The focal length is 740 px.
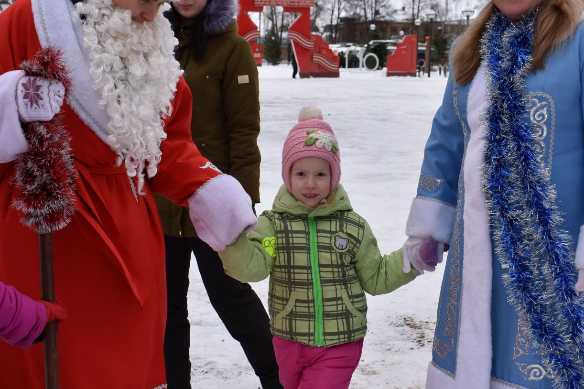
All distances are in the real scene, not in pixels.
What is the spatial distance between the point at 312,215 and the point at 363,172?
6232 millimetres

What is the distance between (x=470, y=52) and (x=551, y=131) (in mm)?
413

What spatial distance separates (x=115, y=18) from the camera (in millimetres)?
2165

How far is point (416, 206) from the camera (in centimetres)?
249

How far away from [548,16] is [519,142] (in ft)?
1.32

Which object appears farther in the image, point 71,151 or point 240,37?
point 240,37

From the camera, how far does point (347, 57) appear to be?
42970mm

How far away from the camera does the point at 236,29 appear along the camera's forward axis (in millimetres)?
3443

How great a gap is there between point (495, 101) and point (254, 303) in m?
1.57

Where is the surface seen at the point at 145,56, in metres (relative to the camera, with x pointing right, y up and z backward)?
(-0.46, 0.43, -2.31)

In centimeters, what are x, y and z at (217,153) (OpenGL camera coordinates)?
(-33, 18, -334)

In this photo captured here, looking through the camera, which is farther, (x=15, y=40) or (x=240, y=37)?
(x=240, y=37)

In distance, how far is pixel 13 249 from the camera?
85.5 inches

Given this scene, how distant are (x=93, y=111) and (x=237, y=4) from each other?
59.5 inches

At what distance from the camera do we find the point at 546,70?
7.05ft

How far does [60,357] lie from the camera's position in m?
2.14

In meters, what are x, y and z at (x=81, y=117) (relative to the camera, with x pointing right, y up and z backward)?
(-0.61, 0.22, -2.17)

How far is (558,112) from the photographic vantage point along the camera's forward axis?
6.97 ft

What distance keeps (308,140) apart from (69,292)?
0.92m

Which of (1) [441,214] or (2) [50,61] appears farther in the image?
(1) [441,214]

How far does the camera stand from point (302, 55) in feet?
97.2

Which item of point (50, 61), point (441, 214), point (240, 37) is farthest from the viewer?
point (240, 37)

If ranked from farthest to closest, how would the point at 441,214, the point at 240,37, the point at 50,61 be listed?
the point at 240,37, the point at 441,214, the point at 50,61
